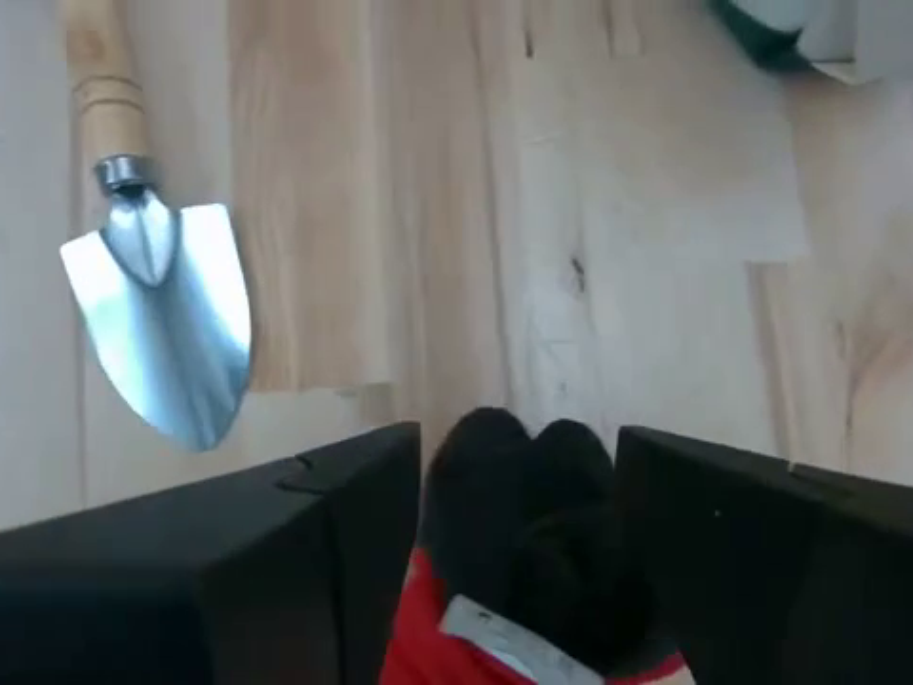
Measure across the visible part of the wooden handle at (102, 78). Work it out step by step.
Real size ≈ 1.7 cm
Endpoints: (73, 84), (134, 72)
Apparent size = √((134 - 73)² + (84 - 72)²) = 62 px
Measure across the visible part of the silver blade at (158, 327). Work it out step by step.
Real size ≈ 4.5 cm
Endpoints: (94, 345), (248, 303)
Apparent size = √((248 - 94)² + (345 - 303)²) = 160 px
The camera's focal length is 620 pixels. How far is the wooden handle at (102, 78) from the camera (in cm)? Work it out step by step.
Depth = focal length × real size / apparent size = 620 × 1.7 / 62 = 17.0 cm
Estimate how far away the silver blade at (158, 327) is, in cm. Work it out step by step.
Depth = focal length × real size / apparent size = 620 × 4.5 / 160 = 17.4 cm
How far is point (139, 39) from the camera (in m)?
0.190
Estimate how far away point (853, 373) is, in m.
0.189
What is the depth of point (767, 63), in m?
0.198
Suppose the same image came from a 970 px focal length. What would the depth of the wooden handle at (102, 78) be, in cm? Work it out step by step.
Depth = focal length × real size / apparent size = 970 × 1.7 / 62 = 26.6 cm
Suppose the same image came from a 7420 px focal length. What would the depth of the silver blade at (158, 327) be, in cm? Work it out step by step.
Depth = focal length × real size / apparent size = 7420 × 4.5 / 160 = 208.7 cm
